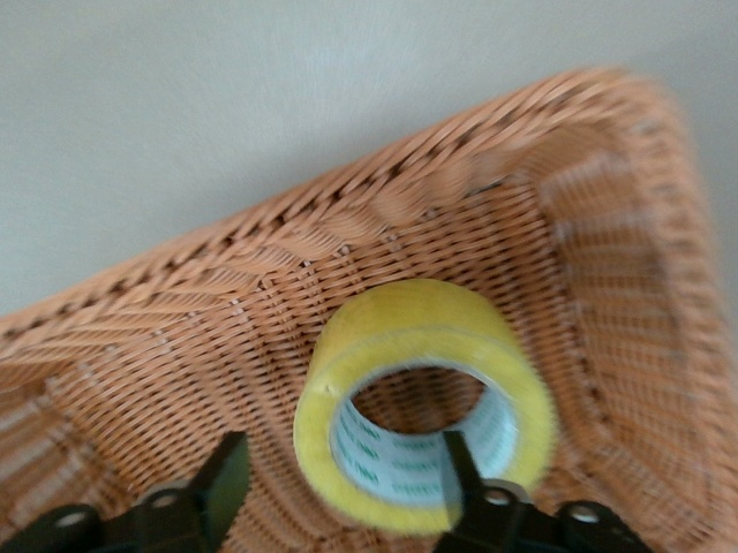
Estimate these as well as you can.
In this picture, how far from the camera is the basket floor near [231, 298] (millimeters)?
The depth is 221 millimeters.
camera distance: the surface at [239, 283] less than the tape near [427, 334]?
No
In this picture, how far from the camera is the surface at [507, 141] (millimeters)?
Depth: 144 millimeters.
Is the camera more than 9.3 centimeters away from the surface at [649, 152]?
Yes
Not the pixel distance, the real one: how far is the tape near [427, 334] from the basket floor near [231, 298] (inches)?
roughly 4.2 inches
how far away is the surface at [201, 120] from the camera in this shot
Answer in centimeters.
Roughly 20.1 centimeters from the viewpoint.
